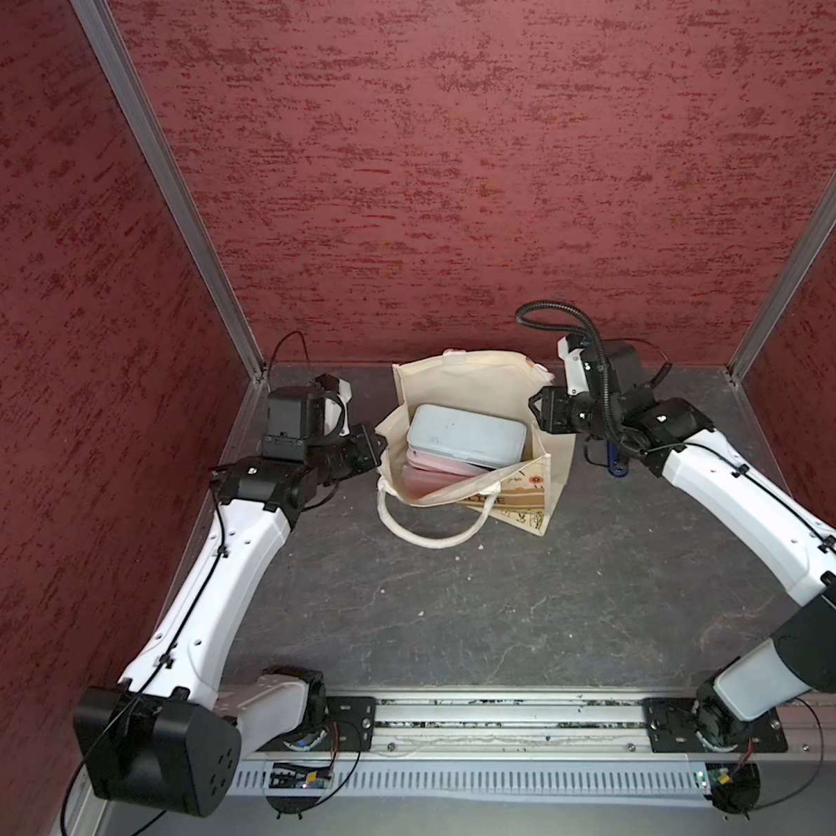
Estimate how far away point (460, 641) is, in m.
0.835
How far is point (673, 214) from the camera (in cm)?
95.6
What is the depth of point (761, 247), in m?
1.023
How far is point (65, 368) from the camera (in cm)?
69.1
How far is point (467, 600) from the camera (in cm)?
87.7
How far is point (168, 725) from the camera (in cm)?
37.3
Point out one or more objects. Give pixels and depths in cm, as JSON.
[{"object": "aluminium mounting rail", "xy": [409, 725], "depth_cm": 76.4}]
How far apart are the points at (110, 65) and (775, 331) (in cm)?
131.8
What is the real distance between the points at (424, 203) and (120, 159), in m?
0.486
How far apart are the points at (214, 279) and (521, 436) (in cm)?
71.7
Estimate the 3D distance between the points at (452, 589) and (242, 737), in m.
0.468
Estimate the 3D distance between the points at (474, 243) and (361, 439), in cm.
51.0
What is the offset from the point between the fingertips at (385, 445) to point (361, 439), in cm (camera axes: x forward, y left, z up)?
-10.5, 1.3, 1.4
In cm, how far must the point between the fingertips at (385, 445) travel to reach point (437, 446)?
12.2
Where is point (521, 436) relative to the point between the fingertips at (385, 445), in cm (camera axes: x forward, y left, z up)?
9.7, -22.0, 1.0
